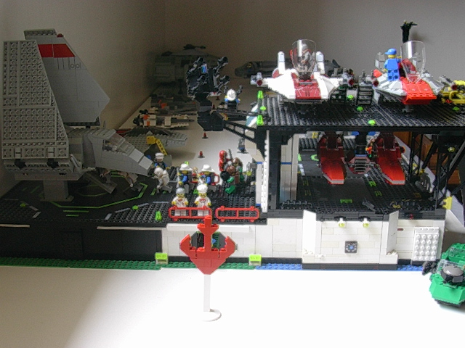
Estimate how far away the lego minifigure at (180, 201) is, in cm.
83.6
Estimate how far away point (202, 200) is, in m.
0.827
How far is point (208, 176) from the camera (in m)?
0.925
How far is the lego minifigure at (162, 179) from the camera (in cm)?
93.6
